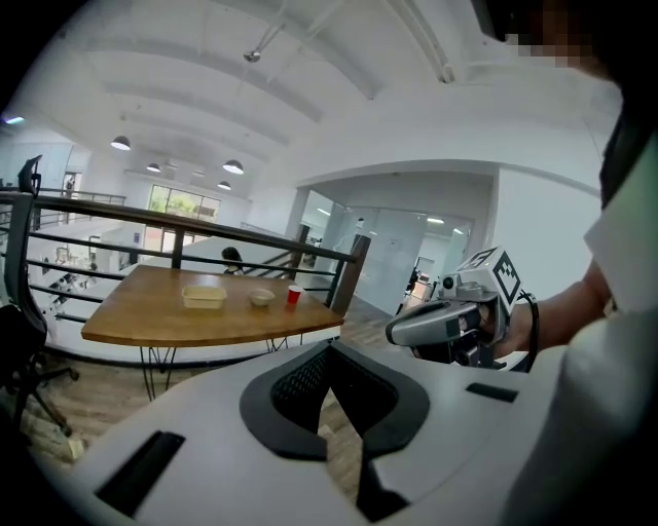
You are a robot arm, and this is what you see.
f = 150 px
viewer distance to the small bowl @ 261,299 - 0.64m
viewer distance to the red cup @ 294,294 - 0.80m
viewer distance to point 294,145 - 3.48m
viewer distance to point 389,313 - 3.23m
